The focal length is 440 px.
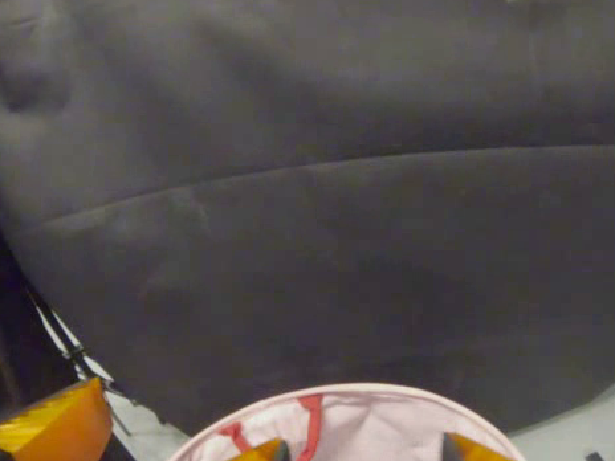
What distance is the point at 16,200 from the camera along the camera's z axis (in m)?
0.499

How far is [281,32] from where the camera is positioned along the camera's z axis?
0.434 meters

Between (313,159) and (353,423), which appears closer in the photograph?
(353,423)

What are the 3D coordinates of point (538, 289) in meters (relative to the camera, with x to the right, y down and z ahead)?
(0.323, 0.089, 0.527)

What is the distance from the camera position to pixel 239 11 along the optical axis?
429mm

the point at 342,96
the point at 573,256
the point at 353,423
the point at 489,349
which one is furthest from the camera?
the point at 489,349

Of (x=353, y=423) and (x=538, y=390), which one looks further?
(x=538, y=390)

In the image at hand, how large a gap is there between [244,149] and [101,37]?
268 mm

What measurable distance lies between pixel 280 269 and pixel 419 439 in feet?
0.926

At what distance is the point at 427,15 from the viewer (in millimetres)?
409

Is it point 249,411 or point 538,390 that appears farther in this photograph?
point 538,390

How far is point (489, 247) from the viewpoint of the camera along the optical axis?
0.502 metres

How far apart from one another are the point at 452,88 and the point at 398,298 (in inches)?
12.08

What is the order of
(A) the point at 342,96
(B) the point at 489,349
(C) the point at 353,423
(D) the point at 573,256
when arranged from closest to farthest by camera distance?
(C) the point at 353,423, (A) the point at 342,96, (D) the point at 573,256, (B) the point at 489,349

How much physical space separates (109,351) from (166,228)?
0.296 m

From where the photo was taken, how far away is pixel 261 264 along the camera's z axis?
528mm

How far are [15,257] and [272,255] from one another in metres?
0.424

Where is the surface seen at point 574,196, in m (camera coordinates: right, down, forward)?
(0.339, -0.058, 0.467)

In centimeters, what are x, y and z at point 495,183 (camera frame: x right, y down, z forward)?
(22.1, -6.8, 46.9)

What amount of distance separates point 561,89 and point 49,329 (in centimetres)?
85.9

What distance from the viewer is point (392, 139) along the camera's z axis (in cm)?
46.2

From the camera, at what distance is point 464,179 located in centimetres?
47.0

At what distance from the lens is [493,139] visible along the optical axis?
451 millimetres
